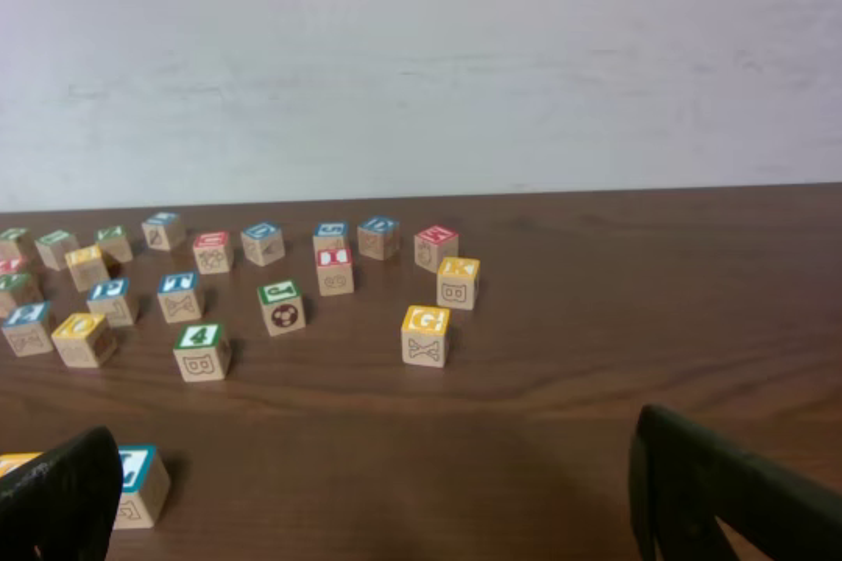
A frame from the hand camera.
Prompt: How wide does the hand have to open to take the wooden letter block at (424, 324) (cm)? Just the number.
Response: 3.1

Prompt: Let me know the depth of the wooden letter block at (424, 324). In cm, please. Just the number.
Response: 34.6

